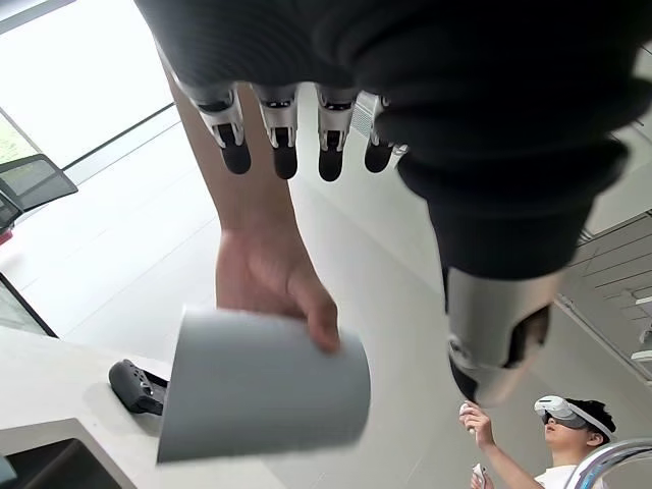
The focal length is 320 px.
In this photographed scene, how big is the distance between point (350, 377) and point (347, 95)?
0.563 feet

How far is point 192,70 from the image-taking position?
0.080 metres

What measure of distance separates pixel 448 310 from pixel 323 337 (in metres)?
0.162

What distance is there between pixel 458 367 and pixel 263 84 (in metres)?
0.092

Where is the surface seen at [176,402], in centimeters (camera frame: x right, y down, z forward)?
(-8.7, 8.0, 18.3)

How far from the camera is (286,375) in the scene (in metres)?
0.204

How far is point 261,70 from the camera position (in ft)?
0.247

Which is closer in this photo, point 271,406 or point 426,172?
point 426,172

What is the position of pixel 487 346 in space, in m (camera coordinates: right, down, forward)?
(0.040, 0.022, 0.082)

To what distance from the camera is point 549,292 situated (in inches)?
2.46

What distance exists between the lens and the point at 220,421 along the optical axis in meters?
0.190

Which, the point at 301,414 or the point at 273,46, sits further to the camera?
the point at 301,414

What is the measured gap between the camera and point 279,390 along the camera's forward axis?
0.659ft

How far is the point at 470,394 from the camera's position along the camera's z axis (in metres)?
0.102

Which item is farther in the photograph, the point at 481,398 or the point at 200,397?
the point at 200,397

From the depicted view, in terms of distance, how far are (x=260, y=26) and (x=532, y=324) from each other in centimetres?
8.9

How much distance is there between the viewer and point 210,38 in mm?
69

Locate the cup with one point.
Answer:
[261, 388]
